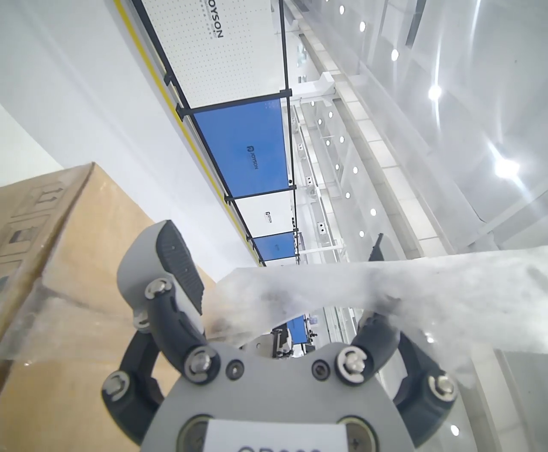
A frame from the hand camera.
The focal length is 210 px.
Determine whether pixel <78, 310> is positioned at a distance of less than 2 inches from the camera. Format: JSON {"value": false}
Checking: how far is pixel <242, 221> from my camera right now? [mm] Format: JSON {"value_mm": 3837}
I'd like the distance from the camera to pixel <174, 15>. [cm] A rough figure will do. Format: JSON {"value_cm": 142}
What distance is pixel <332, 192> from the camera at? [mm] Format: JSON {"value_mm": 7435}
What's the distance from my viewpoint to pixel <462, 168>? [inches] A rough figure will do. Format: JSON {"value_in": 157}
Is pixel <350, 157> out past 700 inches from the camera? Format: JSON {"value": false}
